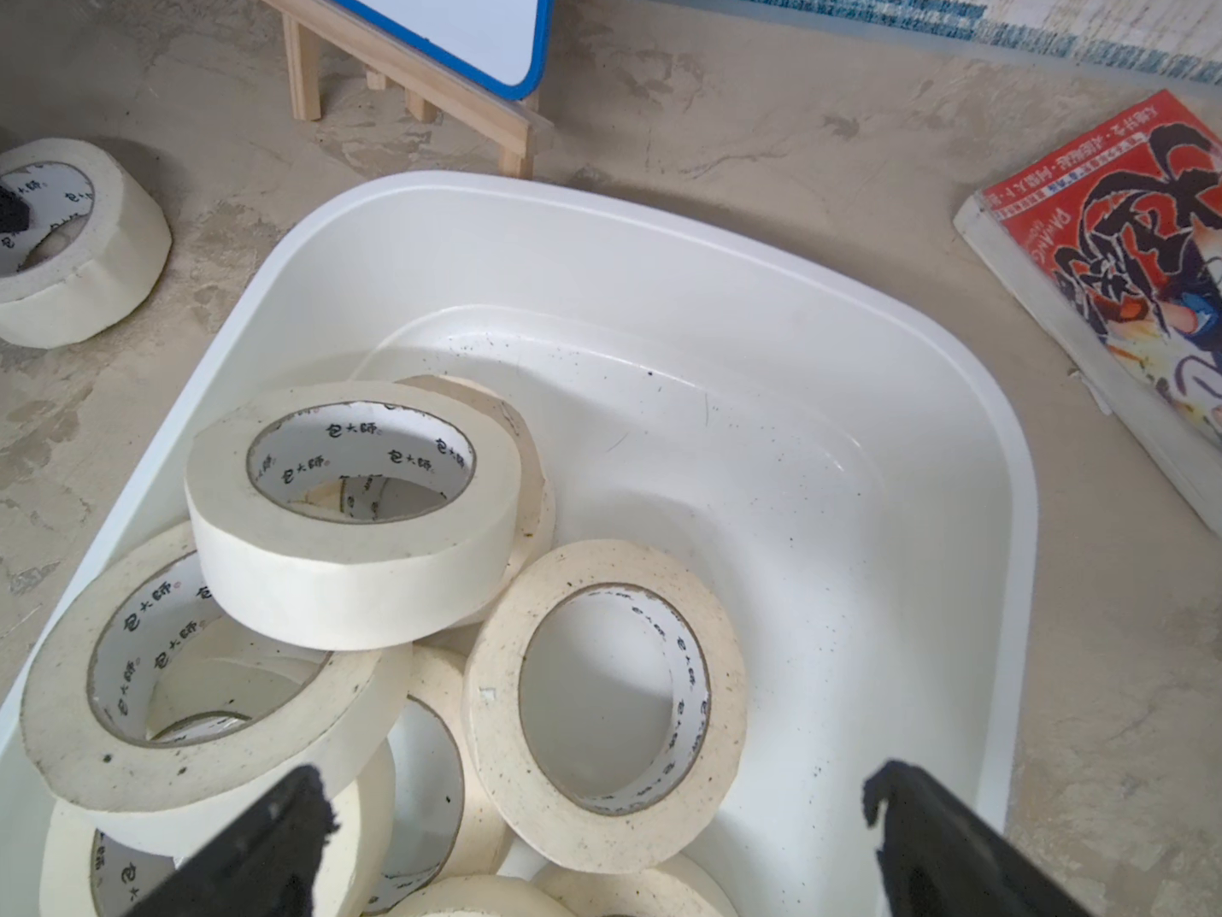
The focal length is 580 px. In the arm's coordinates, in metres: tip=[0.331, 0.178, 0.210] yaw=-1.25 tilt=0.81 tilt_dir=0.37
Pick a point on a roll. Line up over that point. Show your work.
Roll: pixel (320, 579)
Where the gripper would land: (623, 733)
Offset right in the image ≈ -0.093 m
Offset up in the image ≈ 0.047 m
Image right, in the arm's axes = (cos(yaw), sin(yaw)) = (cos(-1.25), sin(-1.25)) = (0.315, -0.949)
Image up, in the arm's axes = (-sin(yaw), cos(yaw)) = (0.949, 0.315)
Move = offset right · image right + offset up · image up = -0.093 · (0.315, -0.949) + 0.047 · (0.949, 0.315) = (0.015, 0.103) m
Target = tip + move = (0.331, 0.178) + (0.015, 0.103) = (0.346, 0.281) m
Distance to move = √(0.015² + 0.103²) = 0.104 m
Already lined up (within 0.02 m)? 0.104 ≥ 0.02, so no
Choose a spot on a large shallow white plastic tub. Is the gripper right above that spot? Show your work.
Large shallow white plastic tub: pixel (764, 422)
Where the gripper would land: (623, 733)
Offset right in the image ≈ 0.077 m
Offset up in the image ≈ 0.148 m
Image right, in the arm's axes = (cos(yaw), sin(yaw)) = (cos(-1.25), sin(-1.25)) = (0.315, -0.949)
Image up, in the arm's axes = (-sin(yaw), cos(yaw)) = (0.949, 0.315)
Move = offset right · image right + offset up · image up = 0.077 · (0.315, -0.949) + 0.148 · (0.949, 0.315) = (0.165, -0.026) m
Target = tip + move = (0.331, 0.178) + (0.165, -0.026) = (0.496, 0.152) m
Distance to move = √(0.165² + (-0.026)²) = 0.167 m
Lined up (within 0.02 m)? 0.167 ≥ 0.02, so no
